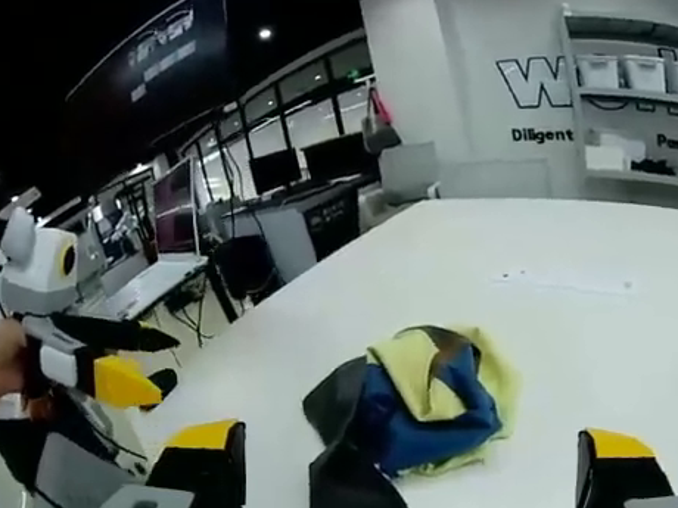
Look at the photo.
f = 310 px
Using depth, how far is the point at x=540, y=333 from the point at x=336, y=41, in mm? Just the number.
3852
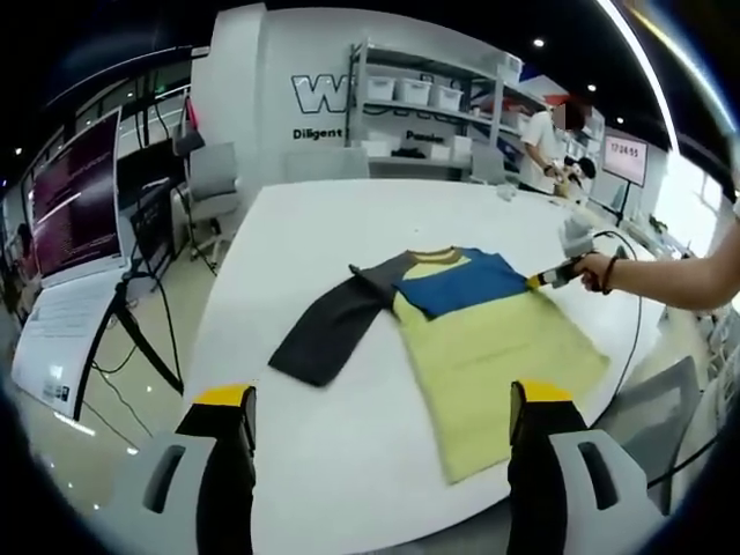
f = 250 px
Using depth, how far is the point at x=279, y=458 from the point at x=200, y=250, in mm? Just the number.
2300
